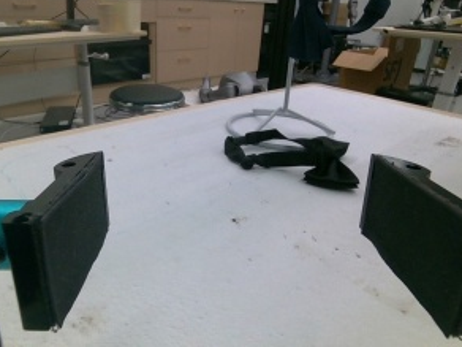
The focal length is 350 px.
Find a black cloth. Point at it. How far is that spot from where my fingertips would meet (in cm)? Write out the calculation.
Where the fingertips would meet: pixel (230, 179), depth ≈ 11.4 cm
Black cloth: pixel (333, 176), depth ≈ 31.3 cm
Forward = object depth − fingertip depth = 31.3 − 11.4 = 19.9 cm
Right of the fingertips ≈ 11.1 cm
Down from the fingertips ≈ 1.1 cm
Distance = √(forward² + right² + down²) = √(19.9² + 11.1² + 1.1²) = 22.8 cm
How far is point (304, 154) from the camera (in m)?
0.334
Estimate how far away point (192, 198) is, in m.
0.289
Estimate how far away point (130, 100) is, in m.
1.364
